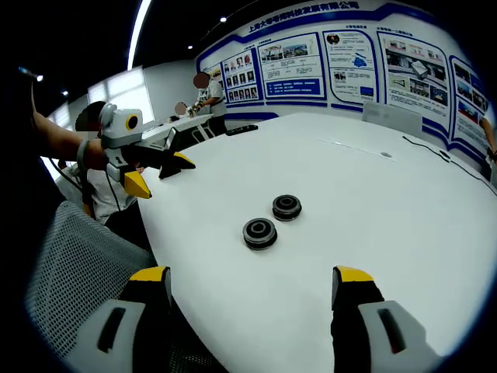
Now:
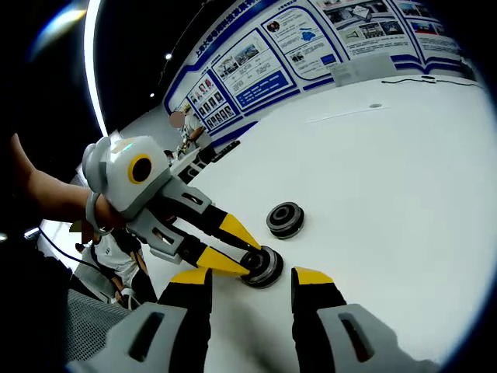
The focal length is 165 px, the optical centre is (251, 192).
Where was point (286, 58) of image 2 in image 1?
[329, 71]
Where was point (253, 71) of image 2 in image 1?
[293, 68]
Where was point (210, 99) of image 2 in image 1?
[242, 74]
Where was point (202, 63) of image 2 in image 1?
[250, 39]
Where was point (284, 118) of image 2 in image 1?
[305, 125]
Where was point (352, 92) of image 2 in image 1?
[373, 133]
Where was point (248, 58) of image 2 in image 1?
[294, 55]
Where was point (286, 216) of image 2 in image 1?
[289, 205]
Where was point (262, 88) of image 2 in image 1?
[293, 87]
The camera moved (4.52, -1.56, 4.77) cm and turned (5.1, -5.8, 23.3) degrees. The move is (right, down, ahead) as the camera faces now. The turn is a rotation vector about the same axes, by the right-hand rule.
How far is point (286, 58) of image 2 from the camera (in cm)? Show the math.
Same point in image 1: (329, 71)
Lens distortion: too large to triangulate
Estimated depth: about 155.1 cm
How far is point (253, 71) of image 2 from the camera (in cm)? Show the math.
Same point in image 1: (293, 68)
Lens distortion: too large to triangulate
Estimated depth: about 192.3 cm
